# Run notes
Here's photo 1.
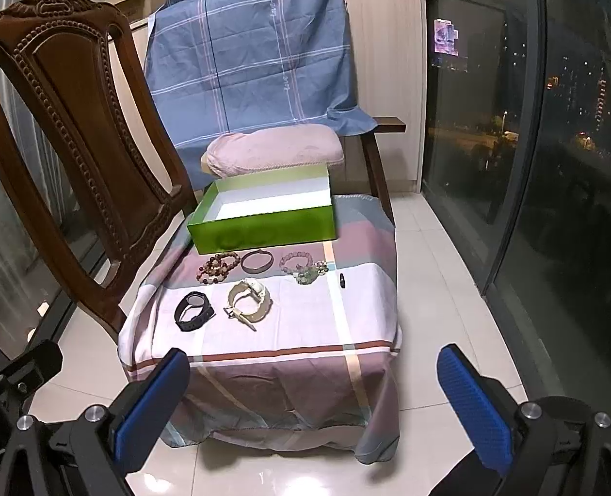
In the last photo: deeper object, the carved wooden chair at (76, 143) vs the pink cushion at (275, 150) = The pink cushion
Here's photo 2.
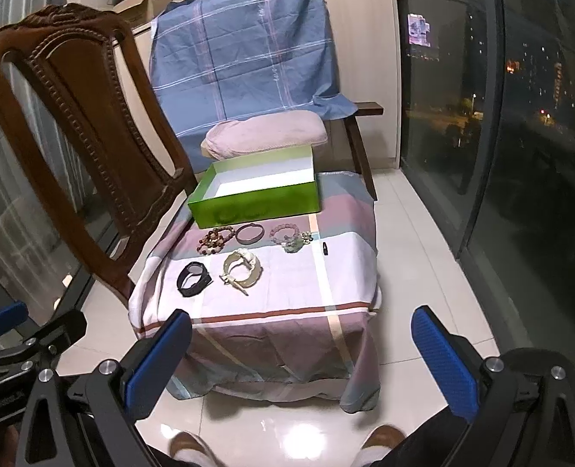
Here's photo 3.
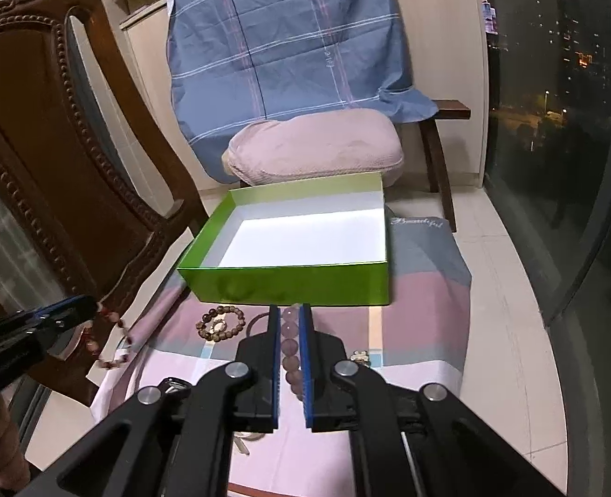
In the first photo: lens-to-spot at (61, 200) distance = 125.0 cm
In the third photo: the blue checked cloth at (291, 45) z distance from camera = 87.2 cm
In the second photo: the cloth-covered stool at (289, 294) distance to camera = 39.1 cm
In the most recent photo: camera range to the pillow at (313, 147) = 55.1 cm
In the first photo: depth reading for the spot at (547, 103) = 48.9 cm
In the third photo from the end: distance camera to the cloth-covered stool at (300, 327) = 39.8 cm
